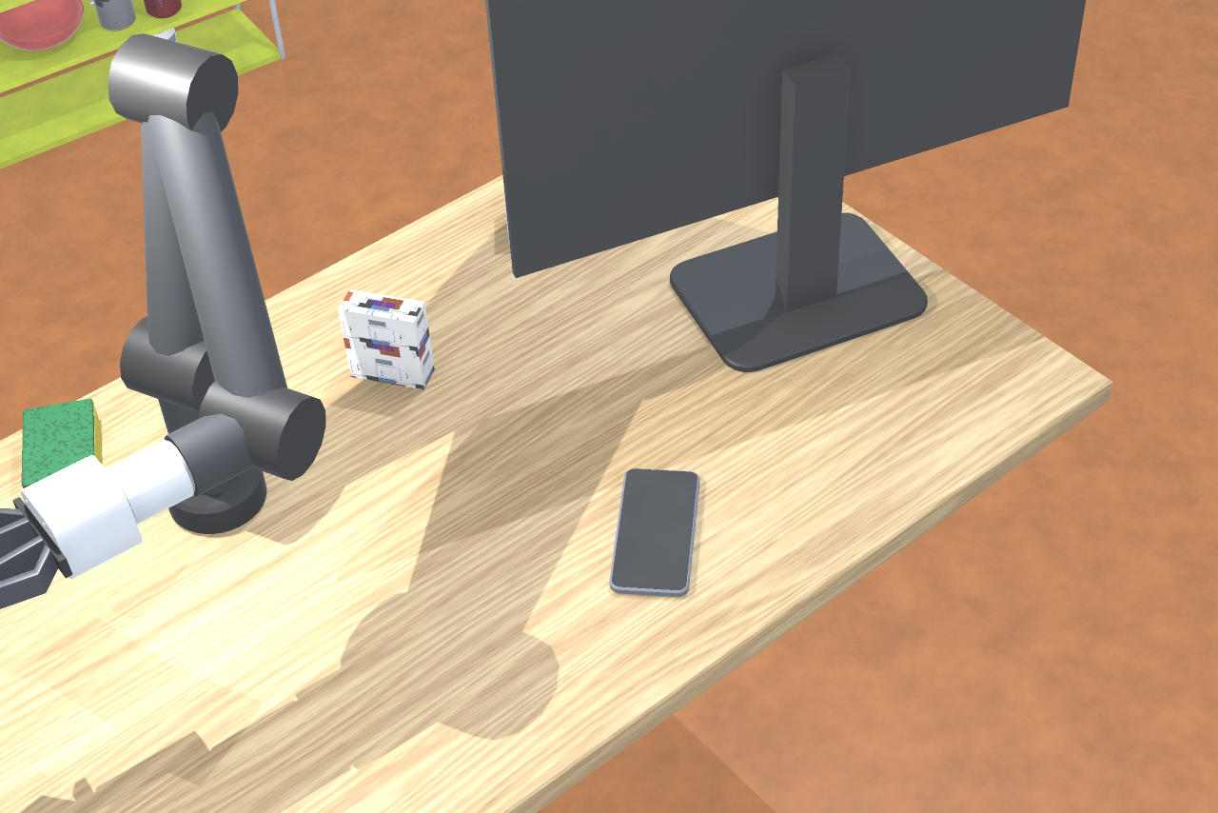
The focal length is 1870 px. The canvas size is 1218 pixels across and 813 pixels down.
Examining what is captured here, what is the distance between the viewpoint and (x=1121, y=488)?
9.069 ft

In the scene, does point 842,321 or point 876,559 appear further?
point 842,321

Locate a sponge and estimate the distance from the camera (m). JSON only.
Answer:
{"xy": [58, 438], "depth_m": 1.712}

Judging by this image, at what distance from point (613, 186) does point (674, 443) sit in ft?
0.803

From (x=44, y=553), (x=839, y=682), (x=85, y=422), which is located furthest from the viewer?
(x=839, y=682)

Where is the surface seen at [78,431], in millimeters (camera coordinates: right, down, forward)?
(-487, 23, 1717)

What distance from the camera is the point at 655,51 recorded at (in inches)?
62.57

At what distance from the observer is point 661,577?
160.7 centimetres

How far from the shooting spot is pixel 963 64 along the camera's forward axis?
174.6 centimetres

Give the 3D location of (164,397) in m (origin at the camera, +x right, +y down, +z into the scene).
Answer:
(-0.372, -0.008, 1.565)

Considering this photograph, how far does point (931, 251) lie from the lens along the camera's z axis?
3155 mm

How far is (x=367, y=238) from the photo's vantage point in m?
3.238

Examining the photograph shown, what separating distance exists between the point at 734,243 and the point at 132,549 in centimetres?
67.9

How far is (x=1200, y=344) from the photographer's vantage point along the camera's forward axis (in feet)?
9.753

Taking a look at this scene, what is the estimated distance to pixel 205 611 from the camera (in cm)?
161.1

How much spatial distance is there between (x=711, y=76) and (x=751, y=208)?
346 mm

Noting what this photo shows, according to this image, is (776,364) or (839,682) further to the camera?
(839,682)

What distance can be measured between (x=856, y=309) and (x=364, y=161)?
173.8 centimetres

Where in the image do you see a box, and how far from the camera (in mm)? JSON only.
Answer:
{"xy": [386, 339], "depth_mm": 1755}
